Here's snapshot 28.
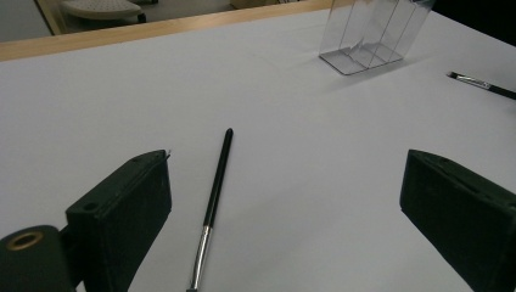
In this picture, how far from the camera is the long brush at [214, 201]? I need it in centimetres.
About 20 centimeters.

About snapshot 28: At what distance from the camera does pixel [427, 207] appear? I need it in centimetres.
About 8 centimeters.

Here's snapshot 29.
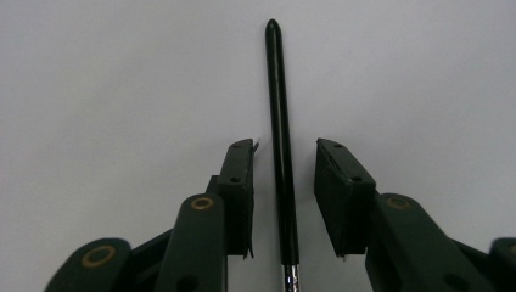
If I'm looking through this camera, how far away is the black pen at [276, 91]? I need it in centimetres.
About 11 centimeters.

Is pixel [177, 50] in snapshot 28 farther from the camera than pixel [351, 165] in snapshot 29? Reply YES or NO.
YES.

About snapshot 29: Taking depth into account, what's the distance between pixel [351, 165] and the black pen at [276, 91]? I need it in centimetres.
About 5 centimeters.

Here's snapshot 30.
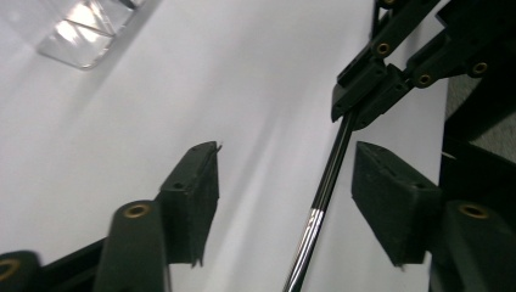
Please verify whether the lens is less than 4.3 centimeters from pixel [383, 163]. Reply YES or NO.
NO.

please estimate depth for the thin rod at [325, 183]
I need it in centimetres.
About 13 centimeters.

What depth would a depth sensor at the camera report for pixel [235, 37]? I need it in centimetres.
About 26 centimeters.

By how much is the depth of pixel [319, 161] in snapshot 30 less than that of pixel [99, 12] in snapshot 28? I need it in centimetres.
126 centimeters.

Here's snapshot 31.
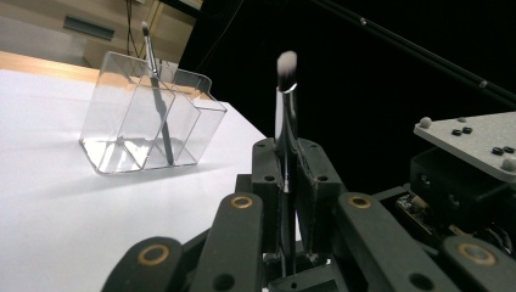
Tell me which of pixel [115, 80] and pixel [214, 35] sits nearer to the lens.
Pixel [115, 80].

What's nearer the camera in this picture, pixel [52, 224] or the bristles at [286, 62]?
The bristles at [286, 62].

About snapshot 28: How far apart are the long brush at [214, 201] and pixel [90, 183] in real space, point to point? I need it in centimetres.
About 10 centimeters.

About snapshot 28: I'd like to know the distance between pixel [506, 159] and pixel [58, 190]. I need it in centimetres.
About 41 centimeters.

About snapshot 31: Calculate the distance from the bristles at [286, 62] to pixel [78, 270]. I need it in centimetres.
About 19 centimeters.

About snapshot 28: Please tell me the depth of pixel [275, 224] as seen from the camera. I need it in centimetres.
About 19 centimeters.

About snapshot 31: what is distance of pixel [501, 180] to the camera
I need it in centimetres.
About 13 centimeters.

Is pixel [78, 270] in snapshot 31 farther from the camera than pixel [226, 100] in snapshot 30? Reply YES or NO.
NO.

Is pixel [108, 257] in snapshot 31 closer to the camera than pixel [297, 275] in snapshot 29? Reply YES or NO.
NO.

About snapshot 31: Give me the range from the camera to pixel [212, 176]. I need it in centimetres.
About 35 centimeters.

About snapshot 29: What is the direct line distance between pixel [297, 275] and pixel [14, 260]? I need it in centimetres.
About 12 centimeters.

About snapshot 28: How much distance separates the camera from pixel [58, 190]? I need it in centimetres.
About 20 centimeters.

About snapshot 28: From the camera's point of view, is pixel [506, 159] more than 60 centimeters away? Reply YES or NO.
NO.

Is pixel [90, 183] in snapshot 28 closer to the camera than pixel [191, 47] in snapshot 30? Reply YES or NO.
YES.

